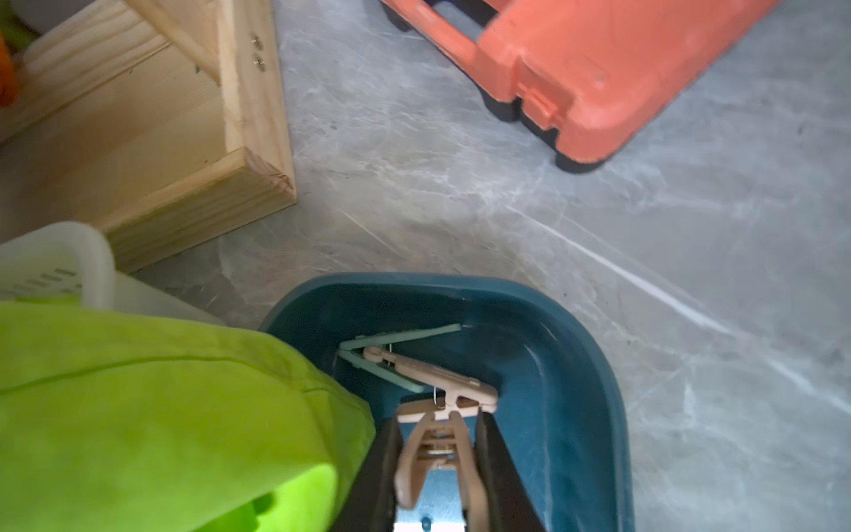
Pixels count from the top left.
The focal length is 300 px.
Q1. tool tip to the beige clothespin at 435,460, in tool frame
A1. 1 millimetre to the left, then 0 millimetres down, then 7 millimetres back

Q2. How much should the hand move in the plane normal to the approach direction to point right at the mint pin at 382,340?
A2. 31 millimetres to the left, then 33 millimetres down

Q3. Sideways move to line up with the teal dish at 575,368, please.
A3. 62 millimetres to the right

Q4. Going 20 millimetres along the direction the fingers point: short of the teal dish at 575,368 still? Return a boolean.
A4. true

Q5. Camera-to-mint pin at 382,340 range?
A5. 184 millimetres

